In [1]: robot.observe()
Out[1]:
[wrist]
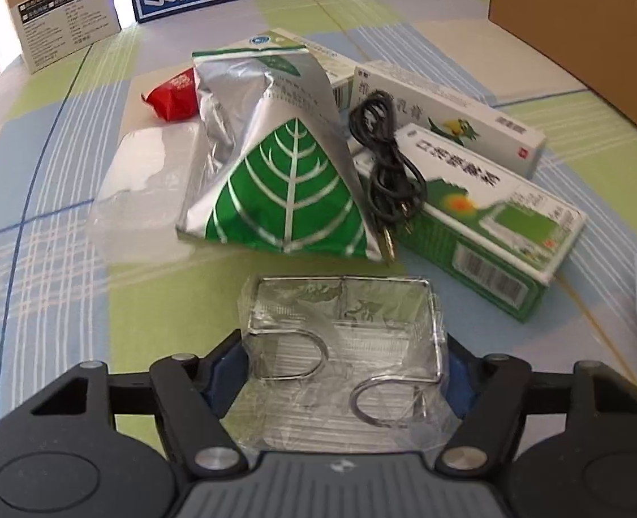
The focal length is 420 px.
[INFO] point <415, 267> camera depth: 19.8 cm
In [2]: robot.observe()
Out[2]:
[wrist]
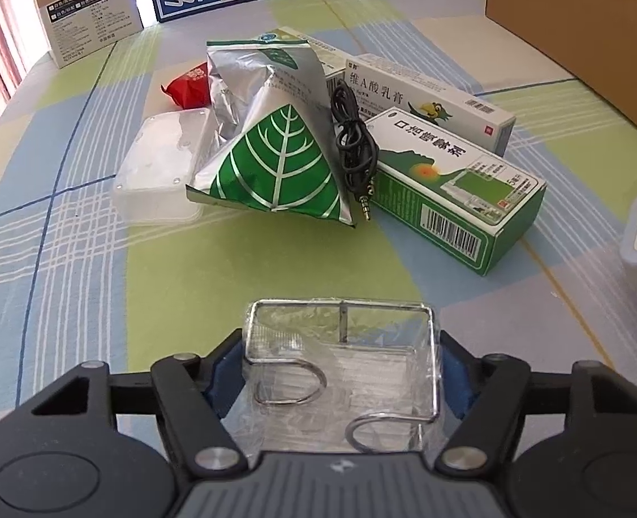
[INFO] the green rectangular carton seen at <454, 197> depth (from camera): 19.7 cm
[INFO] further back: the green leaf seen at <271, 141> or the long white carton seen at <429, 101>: The long white carton
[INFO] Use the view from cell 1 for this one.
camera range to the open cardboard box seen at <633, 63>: 24.6 cm
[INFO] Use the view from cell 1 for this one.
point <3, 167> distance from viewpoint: 27.5 cm
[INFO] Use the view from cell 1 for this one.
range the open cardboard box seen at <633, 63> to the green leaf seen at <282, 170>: 30.7 cm
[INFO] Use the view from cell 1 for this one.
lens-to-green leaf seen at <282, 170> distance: 16.7 cm
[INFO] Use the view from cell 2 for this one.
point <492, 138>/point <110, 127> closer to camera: Point <492, 138>
